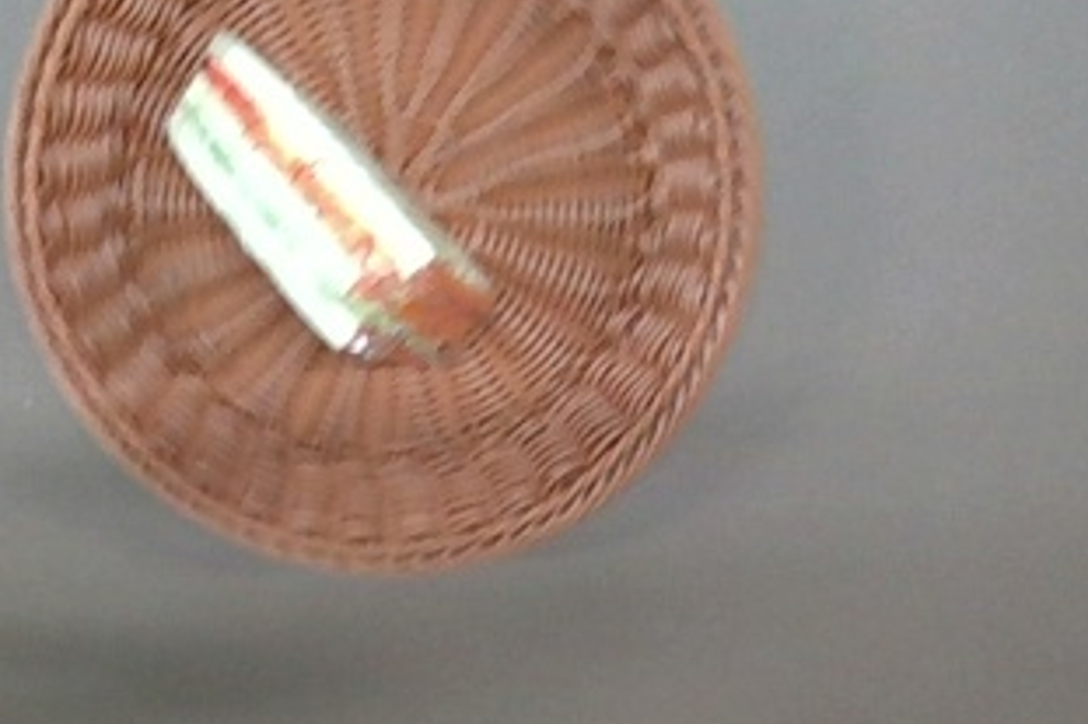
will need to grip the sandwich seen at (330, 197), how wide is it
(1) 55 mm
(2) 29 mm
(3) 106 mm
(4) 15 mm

1

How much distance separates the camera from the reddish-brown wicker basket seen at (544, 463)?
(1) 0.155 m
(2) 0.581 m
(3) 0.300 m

2

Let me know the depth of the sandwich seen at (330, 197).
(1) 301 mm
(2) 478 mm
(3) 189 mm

2

